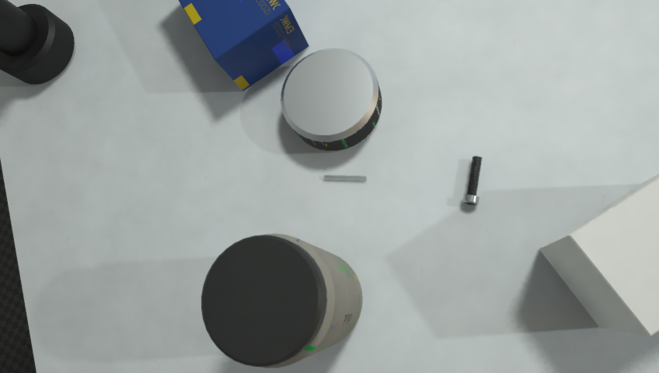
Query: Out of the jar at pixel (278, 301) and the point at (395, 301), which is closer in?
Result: The jar at pixel (278, 301)
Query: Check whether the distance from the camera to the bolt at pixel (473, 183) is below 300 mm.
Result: No
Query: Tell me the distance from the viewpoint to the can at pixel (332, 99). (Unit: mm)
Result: 395 mm
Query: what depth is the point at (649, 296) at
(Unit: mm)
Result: 270 mm
